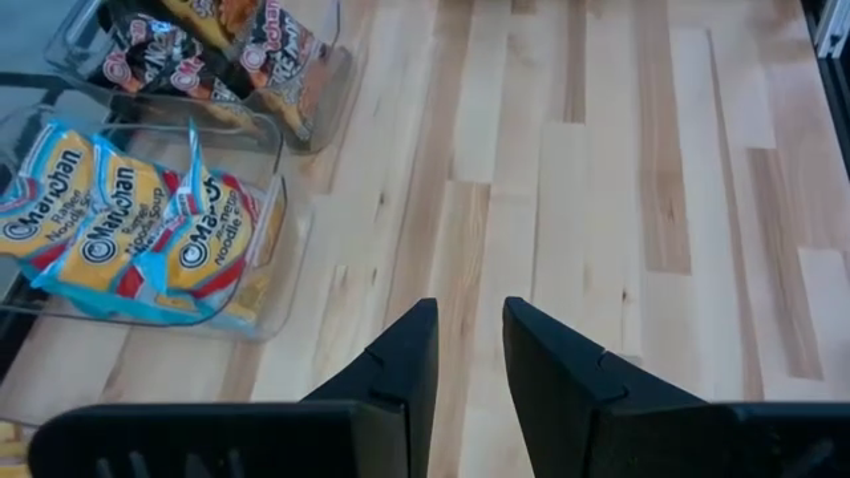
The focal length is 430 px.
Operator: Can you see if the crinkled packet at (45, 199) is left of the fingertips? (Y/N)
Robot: Y
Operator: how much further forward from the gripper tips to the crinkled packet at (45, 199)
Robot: approx. 250 millimetres
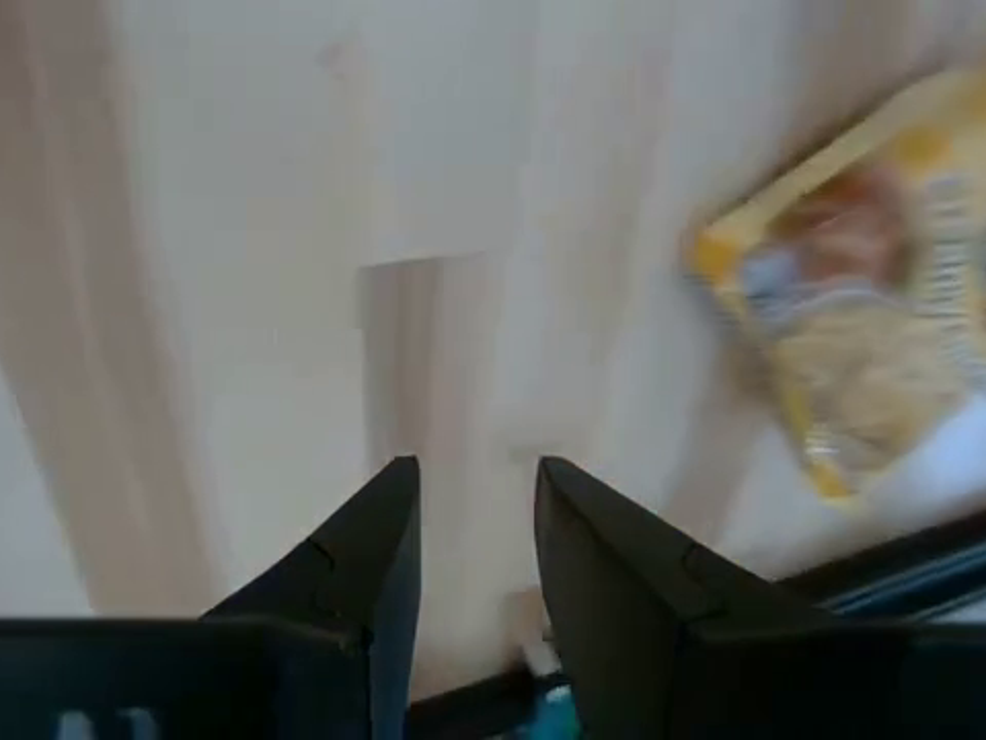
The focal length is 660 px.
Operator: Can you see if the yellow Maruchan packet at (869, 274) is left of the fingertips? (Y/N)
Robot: N
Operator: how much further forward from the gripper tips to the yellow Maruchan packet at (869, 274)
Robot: approx. 92 millimetres
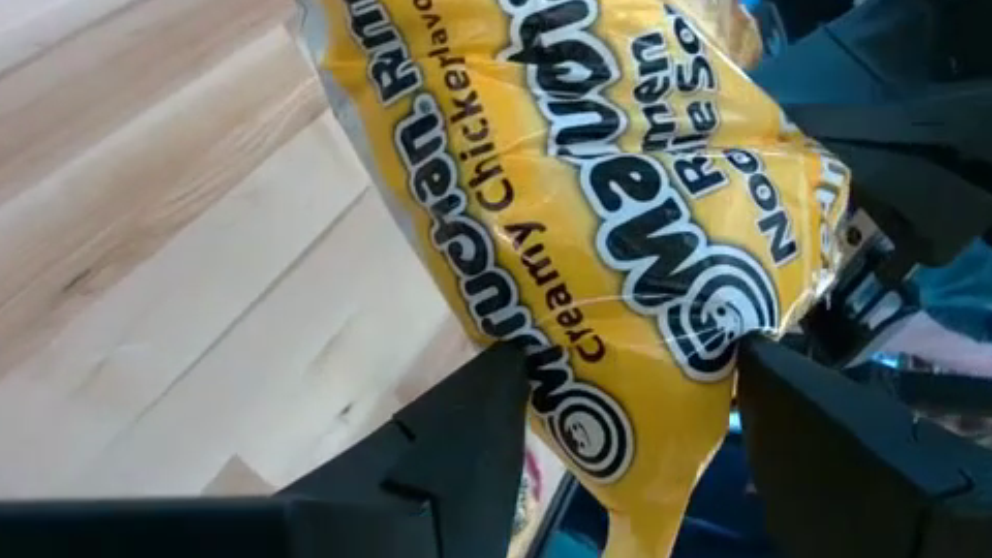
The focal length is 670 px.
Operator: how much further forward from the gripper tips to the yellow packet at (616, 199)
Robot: approx. 7 millimetres
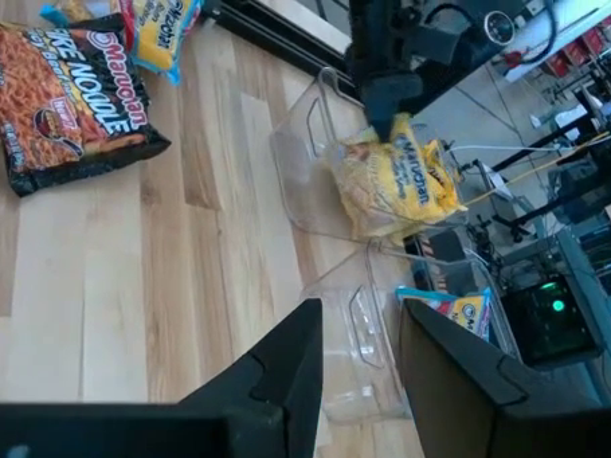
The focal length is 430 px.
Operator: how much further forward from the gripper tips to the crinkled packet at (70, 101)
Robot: approx. 247 millimetres
